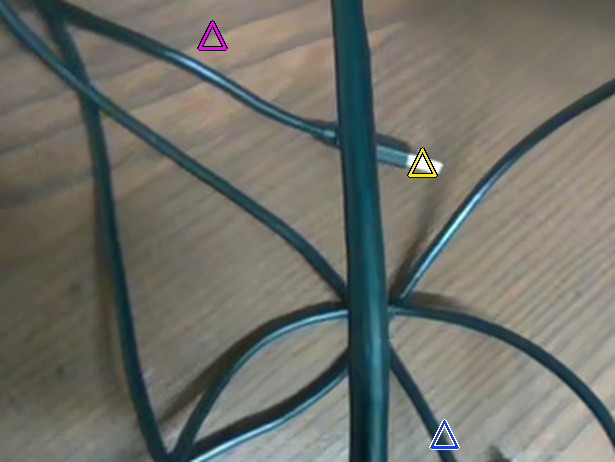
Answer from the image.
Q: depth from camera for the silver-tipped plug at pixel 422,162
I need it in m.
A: 0.254
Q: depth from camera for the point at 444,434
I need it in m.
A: 0.224
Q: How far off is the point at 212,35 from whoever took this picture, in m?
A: 0.250
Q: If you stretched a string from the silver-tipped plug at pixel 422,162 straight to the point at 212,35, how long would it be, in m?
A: 0.091
